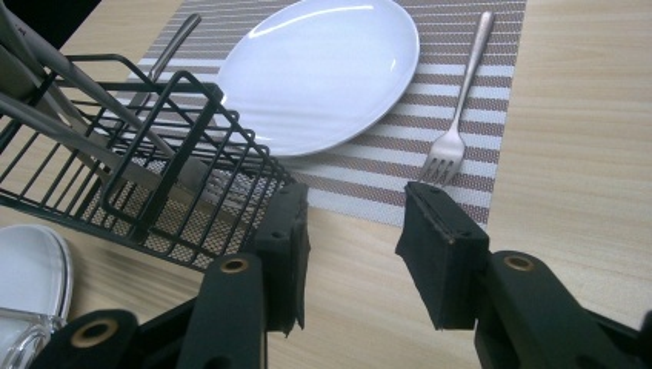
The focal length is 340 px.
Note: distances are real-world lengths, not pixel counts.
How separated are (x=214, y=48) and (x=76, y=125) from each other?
9.57 inches

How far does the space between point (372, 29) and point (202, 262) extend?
0.849 feet

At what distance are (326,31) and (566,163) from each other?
0.245 m

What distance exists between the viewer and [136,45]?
47.0 centimetres

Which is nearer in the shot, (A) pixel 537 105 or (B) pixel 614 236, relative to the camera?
(B) pixel 614 236

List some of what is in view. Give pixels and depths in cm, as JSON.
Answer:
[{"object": "fork", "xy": [455, 122], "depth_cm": 25.0}]

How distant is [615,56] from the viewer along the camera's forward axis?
23.9 cm

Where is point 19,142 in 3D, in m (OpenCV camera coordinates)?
(-0.411, -0.058, 0.444)

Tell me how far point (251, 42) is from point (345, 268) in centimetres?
26.7

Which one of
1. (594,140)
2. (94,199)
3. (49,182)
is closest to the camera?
(594,140)

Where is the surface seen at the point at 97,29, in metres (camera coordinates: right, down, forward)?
(-0.370, -0.252, 0.537)

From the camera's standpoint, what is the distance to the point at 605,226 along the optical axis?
19.3 centimetres

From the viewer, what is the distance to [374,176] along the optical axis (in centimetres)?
25.4

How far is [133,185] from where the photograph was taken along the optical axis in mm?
335

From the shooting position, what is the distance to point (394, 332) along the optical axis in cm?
20.1

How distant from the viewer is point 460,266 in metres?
0.071

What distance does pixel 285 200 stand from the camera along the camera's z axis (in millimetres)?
95

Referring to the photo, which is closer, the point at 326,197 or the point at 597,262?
the point at 597,262
